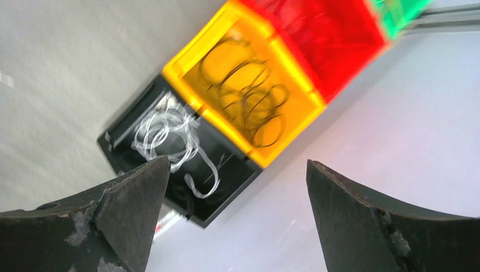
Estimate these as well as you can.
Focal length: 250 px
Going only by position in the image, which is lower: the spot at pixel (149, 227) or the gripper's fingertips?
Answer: The spot at pixel (149, 227) is lower in the image.
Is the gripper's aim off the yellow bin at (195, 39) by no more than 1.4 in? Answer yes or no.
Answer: No
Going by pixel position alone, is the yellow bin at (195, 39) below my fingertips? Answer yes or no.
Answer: No.
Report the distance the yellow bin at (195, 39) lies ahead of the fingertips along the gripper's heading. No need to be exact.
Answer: It's 20 cm.
